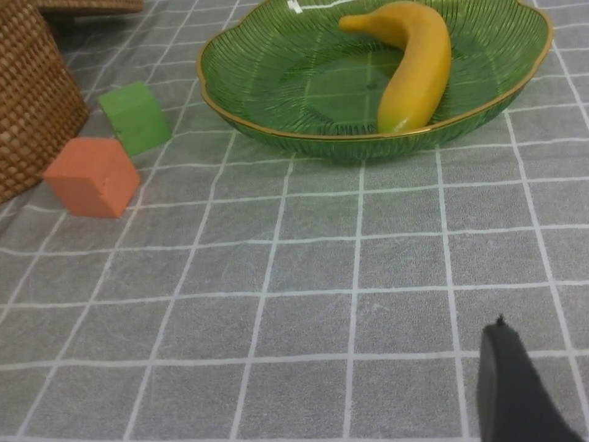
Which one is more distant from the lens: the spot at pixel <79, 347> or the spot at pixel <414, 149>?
spot at pixel <414, 149>

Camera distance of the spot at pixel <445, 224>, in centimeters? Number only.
30.8

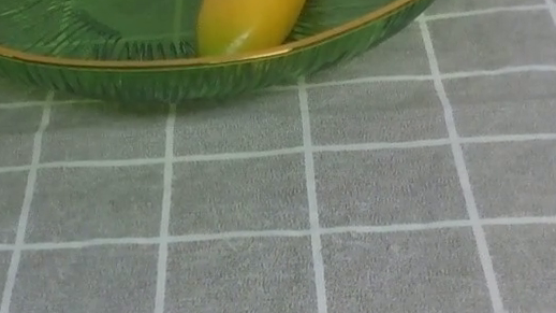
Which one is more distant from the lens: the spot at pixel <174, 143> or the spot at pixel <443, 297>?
spot at pixel <174, 143>

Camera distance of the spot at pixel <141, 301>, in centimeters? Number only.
29.2

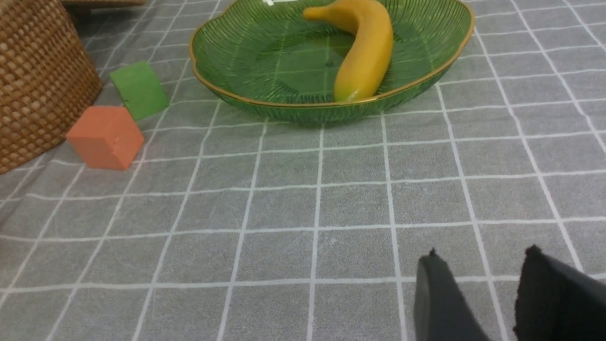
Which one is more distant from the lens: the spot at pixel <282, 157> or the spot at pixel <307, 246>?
spot at pixel <282, 157>

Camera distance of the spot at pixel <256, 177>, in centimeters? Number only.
33.2

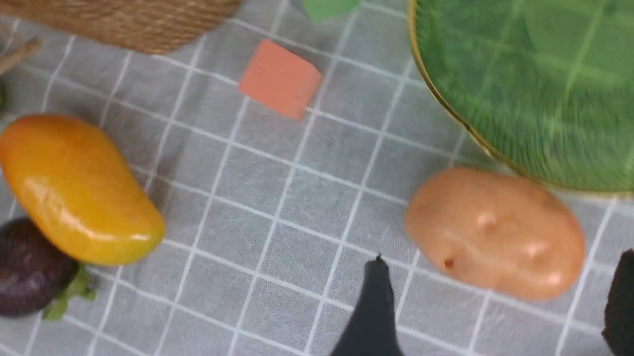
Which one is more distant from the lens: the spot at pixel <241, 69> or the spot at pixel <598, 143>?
spot at pixel <241, 69>

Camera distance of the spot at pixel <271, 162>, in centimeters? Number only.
31.2

